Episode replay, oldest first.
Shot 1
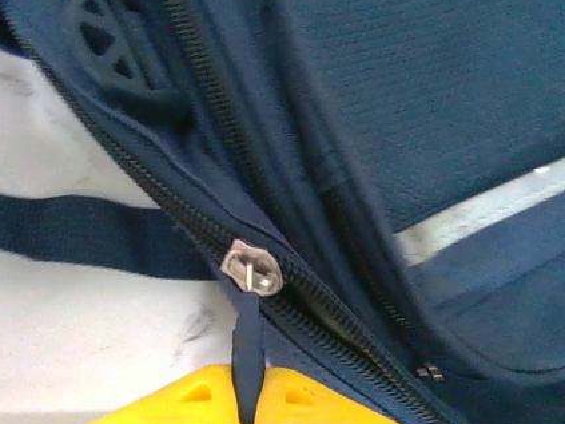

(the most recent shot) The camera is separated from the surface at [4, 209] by 14.6 centimetres.
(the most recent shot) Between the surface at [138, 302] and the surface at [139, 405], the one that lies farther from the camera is the surface at [138, 302].
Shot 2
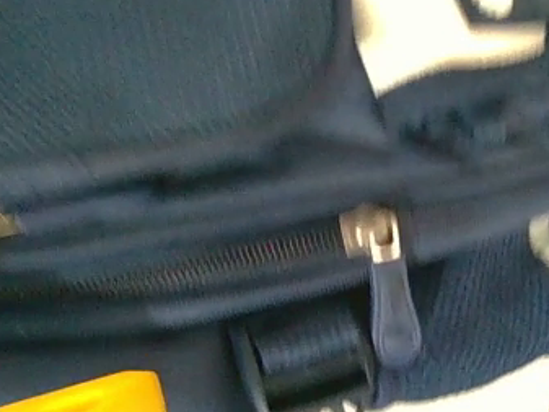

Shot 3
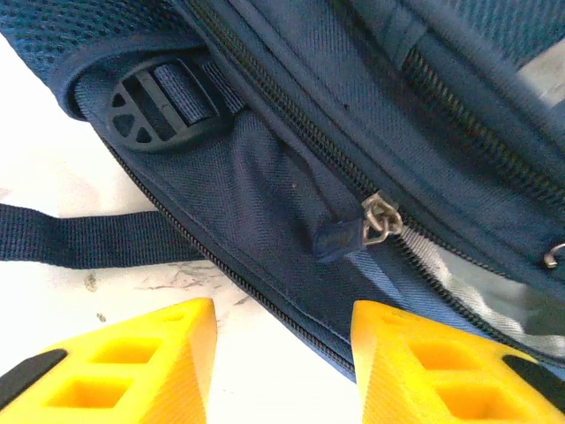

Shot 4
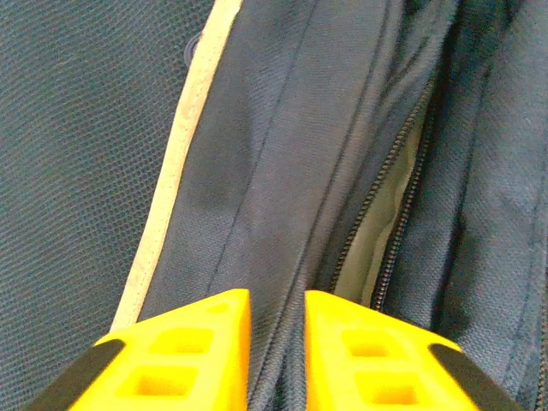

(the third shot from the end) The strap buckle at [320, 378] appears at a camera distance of 16.4 centimetres.
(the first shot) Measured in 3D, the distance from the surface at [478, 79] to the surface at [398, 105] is 3.3 centimetres.
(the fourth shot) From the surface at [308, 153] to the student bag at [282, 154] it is 0.9 centimetres.
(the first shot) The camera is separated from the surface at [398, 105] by 15.4 centimetres.
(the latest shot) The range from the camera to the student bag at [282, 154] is 10.1 centimetres.
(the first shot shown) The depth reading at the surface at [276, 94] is 13.8 centimetres.
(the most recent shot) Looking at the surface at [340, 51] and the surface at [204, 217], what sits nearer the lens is the surface at [340, 51].
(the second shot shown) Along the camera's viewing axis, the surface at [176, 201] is 15.1 centimetres out.
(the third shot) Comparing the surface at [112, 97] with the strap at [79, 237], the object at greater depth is the strap at [79, 237].
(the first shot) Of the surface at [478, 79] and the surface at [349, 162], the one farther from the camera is the surface at [478, 79].
